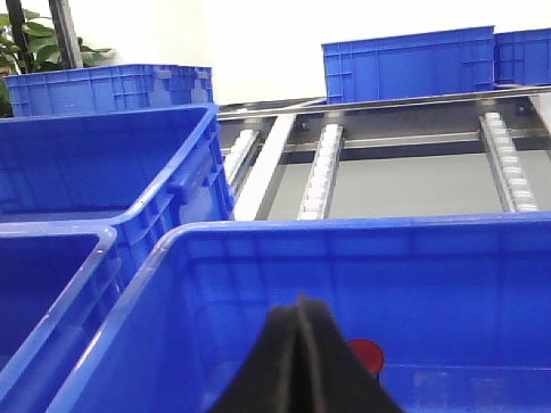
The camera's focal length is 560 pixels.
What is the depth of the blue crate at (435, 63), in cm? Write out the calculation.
Actual size ≈ 39.7 cm
Edge pixels: (326, 74), (493, 57)
Size in pixels = sqrt((493 - 326)^2 + (74 - 57)^2) = 168 px
Depth = focal length * actual size / size in pixels = 560 * 39.7 / 168 = 132.3 cm
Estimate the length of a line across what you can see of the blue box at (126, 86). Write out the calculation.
Actual size ≈ 65.4 cm
Edge pixels: (11, 98), (210, 79)
Size in pixels = sqrt((210 - 11)^2 + (98 - 79)^2) = 200 px
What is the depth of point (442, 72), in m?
1.36
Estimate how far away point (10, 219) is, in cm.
89.2
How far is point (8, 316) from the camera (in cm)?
56.9
